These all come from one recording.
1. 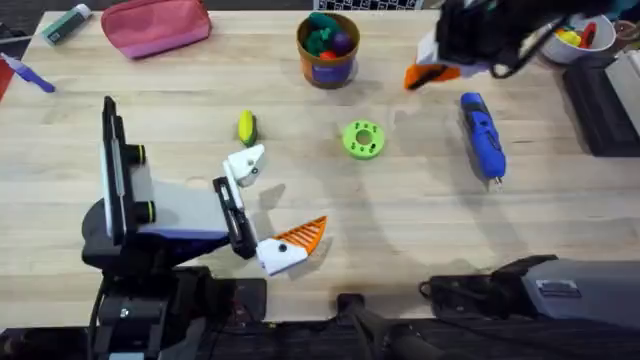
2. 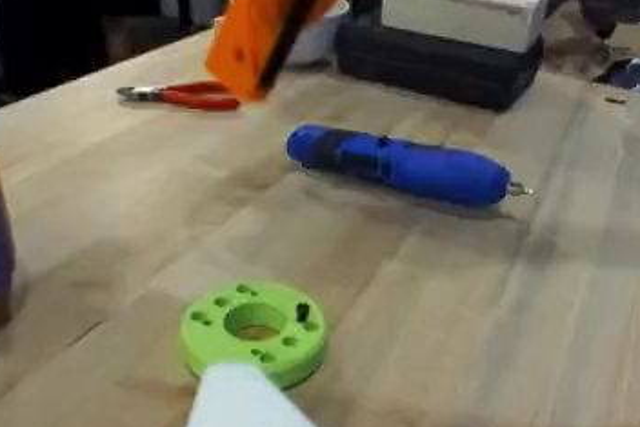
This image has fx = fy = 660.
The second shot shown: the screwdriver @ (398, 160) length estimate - 209 mm
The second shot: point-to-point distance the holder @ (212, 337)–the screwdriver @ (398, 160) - 263 mm
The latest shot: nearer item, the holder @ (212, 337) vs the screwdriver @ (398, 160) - the holder
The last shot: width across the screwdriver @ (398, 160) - 44 mm
